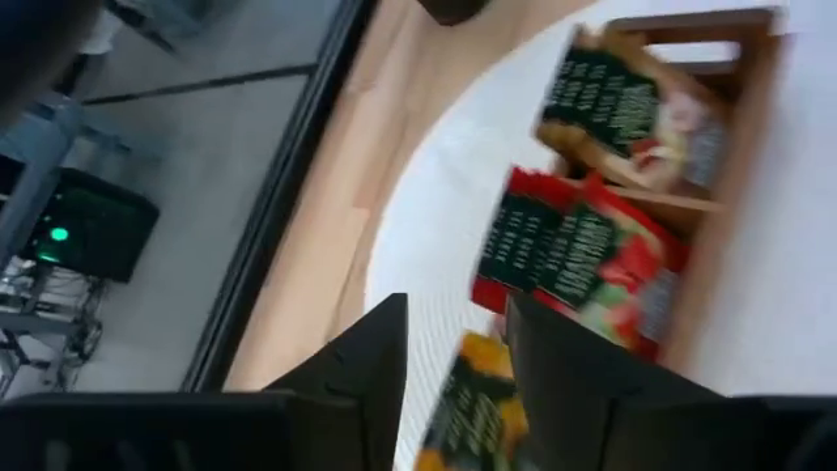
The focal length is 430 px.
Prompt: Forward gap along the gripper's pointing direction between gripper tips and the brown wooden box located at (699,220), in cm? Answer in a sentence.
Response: The axial distance from the jaws to the brown wooden box located at (699,220) is 7.2 centimeters.

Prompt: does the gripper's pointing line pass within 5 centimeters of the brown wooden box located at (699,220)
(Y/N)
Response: N

